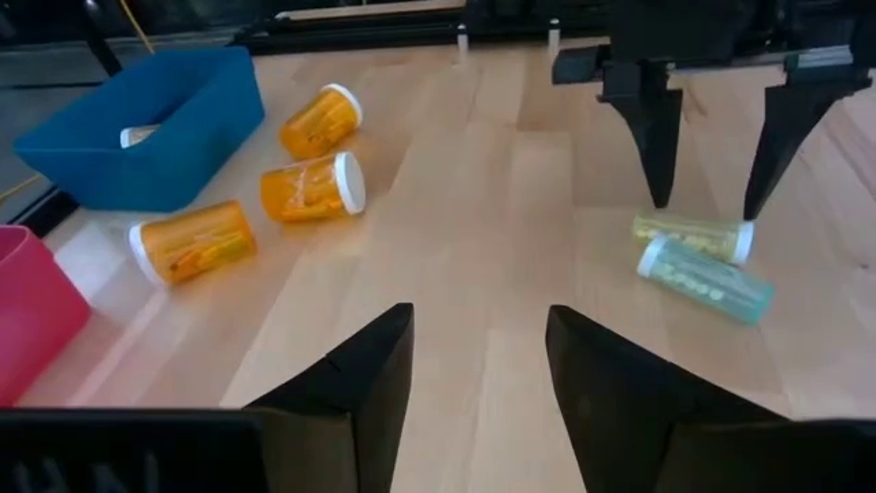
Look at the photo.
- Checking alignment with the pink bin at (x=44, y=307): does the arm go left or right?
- From what I can see, left.
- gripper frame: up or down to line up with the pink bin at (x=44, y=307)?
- Move down.
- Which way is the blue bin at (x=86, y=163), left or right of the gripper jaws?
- The answer is left.
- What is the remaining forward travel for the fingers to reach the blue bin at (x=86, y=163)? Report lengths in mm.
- That'd be 251 mm.
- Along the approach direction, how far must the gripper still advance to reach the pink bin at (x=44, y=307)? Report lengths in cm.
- 14.7 cm ahead.
